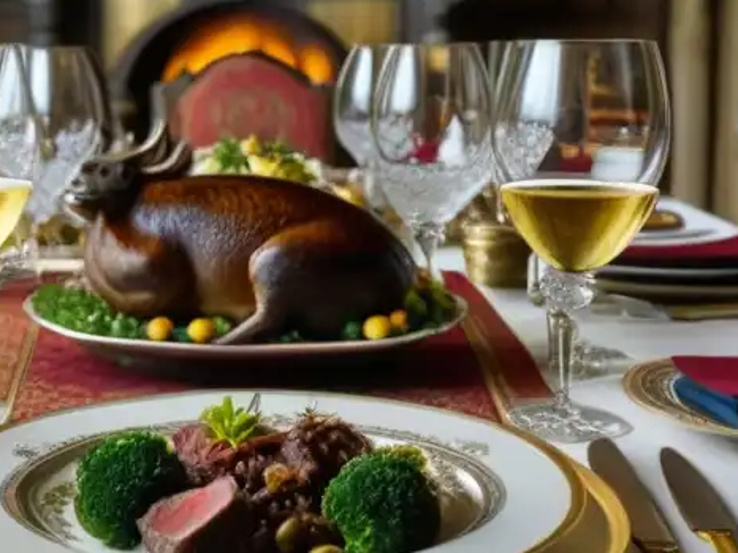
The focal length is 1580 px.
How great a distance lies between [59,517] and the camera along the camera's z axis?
689 mm

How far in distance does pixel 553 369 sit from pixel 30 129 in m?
0.38

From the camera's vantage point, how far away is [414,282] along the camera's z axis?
1.11m

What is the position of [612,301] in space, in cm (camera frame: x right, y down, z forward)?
(22, 2, 142)

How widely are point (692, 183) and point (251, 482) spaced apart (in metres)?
4.24

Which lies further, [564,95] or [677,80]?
[677,80]

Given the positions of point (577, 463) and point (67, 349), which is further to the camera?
point (67, 349)

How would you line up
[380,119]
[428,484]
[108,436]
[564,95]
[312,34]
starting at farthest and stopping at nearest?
1. [312,34]
2. [380,119]
3. [564,95]
4. [108,436]
5. [428,484]

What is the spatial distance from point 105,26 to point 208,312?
11.3ft

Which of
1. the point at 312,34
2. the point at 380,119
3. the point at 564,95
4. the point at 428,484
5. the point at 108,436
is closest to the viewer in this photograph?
the point at 428,484

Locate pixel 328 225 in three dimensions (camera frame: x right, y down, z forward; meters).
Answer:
(-0.03, -0.03, 1.05)

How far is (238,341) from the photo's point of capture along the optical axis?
1.03 metres

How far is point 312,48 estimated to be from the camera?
14.5ft

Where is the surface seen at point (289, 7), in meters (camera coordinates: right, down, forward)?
(-0.22, -0.75, 4.38)

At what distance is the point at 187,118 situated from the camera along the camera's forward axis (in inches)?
112

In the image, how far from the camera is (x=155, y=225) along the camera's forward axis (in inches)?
41.9

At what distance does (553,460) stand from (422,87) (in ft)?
1.46

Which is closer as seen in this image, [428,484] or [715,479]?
[428,484]

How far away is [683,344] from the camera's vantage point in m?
1.23

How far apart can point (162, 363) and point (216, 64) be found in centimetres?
193

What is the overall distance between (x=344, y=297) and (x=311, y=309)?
0.08 ft

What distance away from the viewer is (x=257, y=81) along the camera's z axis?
2869 millimetres

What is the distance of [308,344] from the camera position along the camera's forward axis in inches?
40.6
